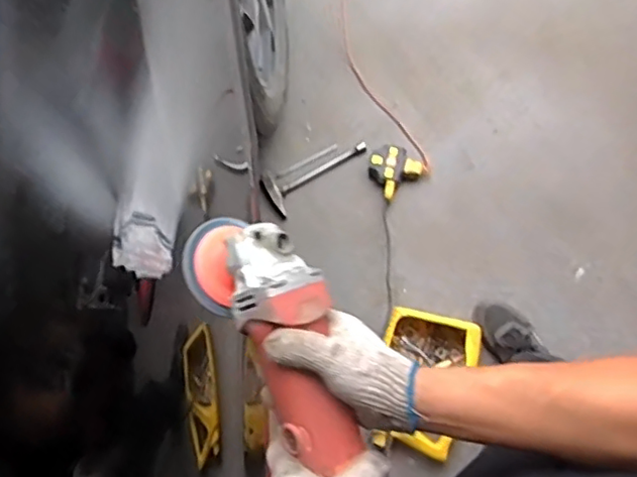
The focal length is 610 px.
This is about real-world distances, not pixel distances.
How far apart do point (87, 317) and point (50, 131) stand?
159 millimetres

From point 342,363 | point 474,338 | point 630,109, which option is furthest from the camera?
point 630,109

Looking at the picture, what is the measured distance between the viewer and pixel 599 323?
1360 mm

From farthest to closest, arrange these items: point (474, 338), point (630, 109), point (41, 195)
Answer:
point (630, 109)
point (474, 338)
point (41, 195)

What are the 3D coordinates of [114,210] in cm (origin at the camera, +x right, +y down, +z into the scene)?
(-15.7, -2.2, 47.2)

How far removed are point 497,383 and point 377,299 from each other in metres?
0.946

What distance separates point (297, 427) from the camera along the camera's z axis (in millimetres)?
484

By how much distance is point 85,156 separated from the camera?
45.1 cm

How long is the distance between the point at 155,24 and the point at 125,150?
16.2 centimetres

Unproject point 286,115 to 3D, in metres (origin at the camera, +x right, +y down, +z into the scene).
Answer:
(-0.081, -0.310, 1.549)

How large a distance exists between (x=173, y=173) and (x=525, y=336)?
970 mm

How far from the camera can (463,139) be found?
1508 millimetres

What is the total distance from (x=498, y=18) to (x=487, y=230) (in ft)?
1.845

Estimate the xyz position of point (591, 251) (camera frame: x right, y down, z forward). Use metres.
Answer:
(0.629, 0.030, 1.409)

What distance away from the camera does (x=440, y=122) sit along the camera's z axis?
1520 mm

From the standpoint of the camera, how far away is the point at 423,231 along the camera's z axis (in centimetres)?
144.0

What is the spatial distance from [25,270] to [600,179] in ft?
4.440

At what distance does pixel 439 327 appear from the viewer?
137.3 centimetres

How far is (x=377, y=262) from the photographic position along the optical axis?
4.653 feet

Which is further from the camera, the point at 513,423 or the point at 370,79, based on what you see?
the point at 370,79

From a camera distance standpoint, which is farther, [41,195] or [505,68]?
[505,68]

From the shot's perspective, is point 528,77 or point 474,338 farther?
point 528,77

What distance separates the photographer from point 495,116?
151.2cm
